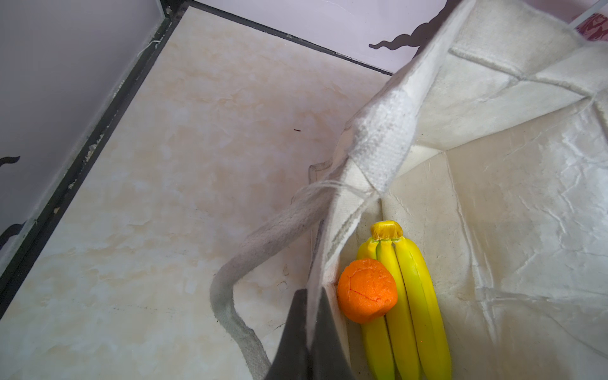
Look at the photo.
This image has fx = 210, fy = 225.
the orange depth (cm):
25.1
